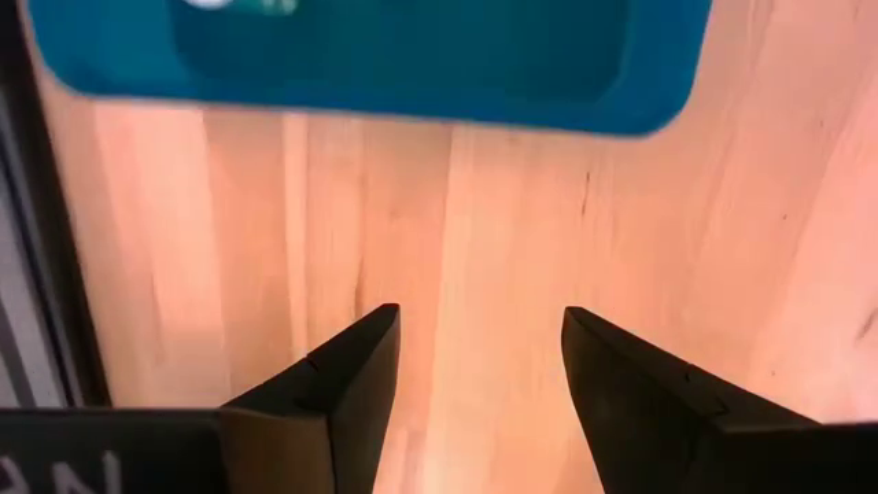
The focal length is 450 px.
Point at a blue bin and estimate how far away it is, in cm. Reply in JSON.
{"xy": [372, 69], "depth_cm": 23.1}
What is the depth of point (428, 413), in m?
0.300
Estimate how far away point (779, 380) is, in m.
0.262
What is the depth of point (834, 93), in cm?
20.9
